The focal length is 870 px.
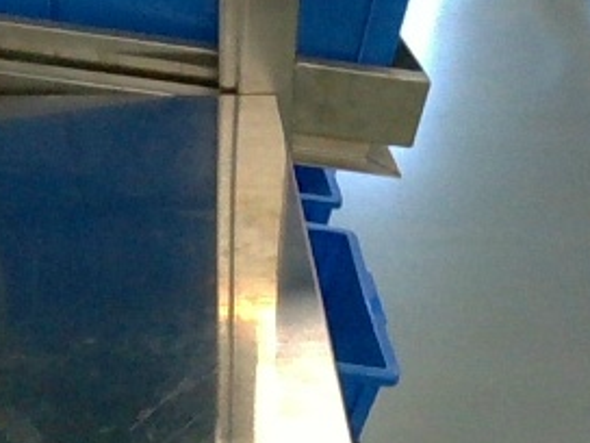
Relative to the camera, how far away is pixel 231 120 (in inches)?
28.01

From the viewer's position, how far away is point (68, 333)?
44.5 centimetres

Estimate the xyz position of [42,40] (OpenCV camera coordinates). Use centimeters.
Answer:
(-22.6, -16.2, 75.7)

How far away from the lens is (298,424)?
39.7 cm

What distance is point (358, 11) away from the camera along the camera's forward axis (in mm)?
810

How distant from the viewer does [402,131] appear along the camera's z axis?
32.83 inches

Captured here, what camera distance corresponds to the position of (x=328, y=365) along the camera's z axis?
1.429 ft

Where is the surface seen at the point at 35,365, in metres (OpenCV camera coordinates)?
(-0.129, 0.072, 0.420)

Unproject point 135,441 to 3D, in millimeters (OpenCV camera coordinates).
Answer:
(-71, 98, 378)

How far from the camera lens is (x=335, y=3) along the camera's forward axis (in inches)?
31.62

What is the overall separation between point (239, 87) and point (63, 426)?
1.382 ft

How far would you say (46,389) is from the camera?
15.96 inches

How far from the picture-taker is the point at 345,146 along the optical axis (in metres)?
0.873
